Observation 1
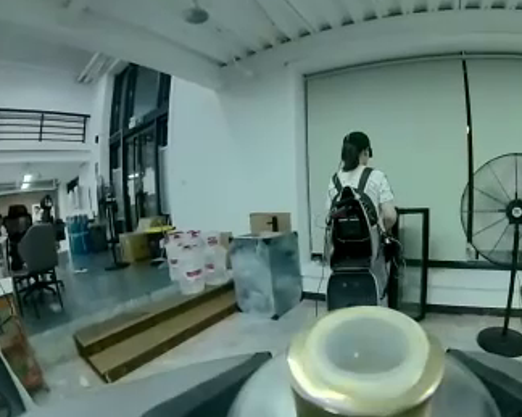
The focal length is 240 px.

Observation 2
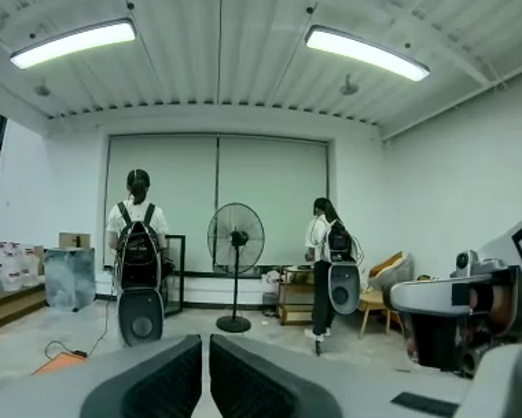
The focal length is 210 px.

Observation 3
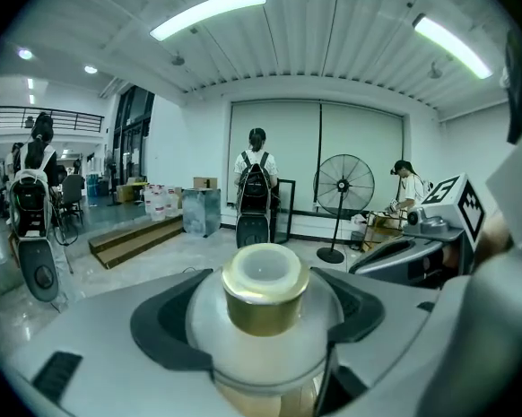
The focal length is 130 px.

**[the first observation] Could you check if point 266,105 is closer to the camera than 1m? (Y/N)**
N

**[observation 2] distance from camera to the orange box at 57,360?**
0.48m, roughly.

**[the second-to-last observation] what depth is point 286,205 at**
3.26m from the camera.

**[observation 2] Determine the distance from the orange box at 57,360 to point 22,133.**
~4.30m

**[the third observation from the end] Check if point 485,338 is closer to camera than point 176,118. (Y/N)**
Y

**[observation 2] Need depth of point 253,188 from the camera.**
Around 3.17m.

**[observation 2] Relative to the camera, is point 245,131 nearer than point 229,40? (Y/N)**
N

